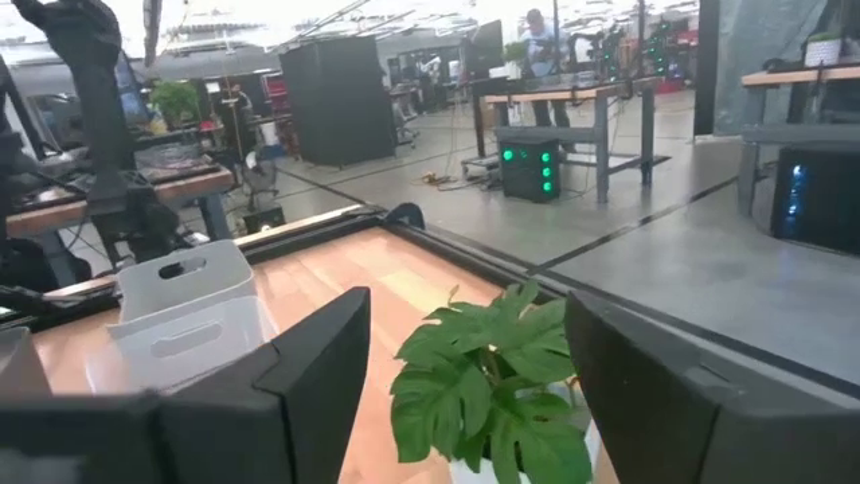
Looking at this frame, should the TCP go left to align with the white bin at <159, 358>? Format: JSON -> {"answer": true}
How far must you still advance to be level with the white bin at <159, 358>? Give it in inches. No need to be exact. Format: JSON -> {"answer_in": 9}
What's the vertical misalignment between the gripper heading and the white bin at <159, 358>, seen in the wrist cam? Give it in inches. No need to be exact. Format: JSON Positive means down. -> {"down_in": 7}
